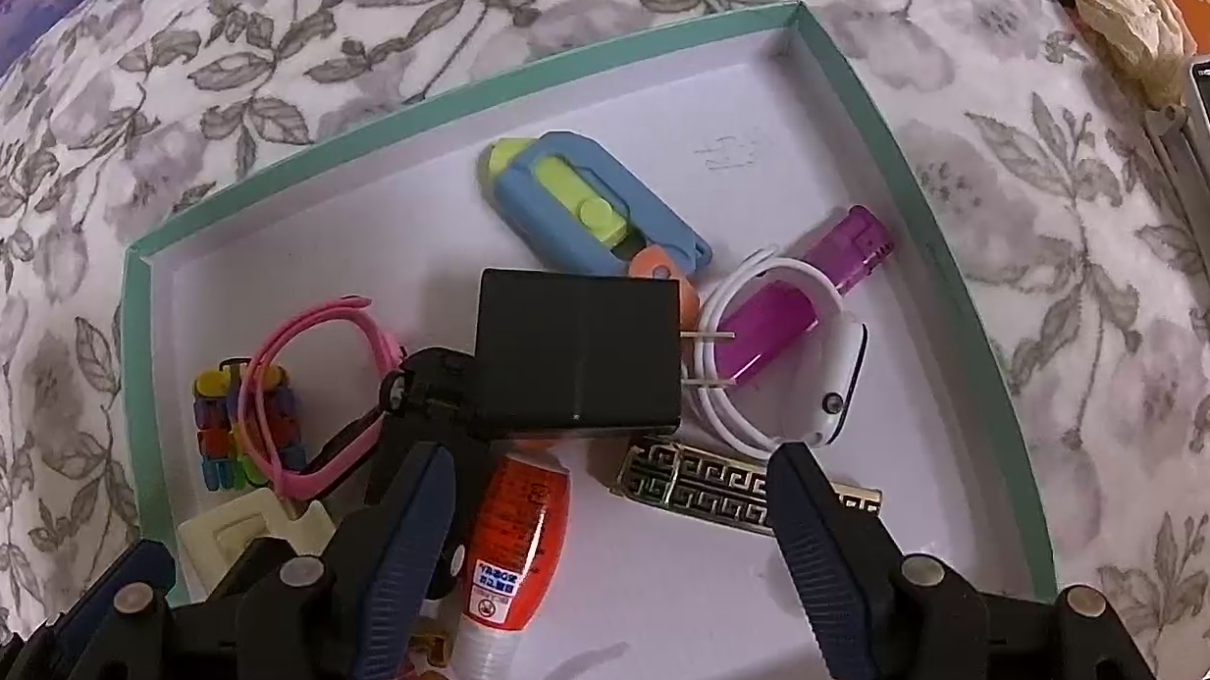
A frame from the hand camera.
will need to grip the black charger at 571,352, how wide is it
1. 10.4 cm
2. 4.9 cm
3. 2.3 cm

2

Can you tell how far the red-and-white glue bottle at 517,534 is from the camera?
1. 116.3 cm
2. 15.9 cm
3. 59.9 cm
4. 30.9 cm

2

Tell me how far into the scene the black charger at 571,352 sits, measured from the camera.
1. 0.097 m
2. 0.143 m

2

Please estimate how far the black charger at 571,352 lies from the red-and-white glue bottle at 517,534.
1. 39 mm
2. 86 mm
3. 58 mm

3

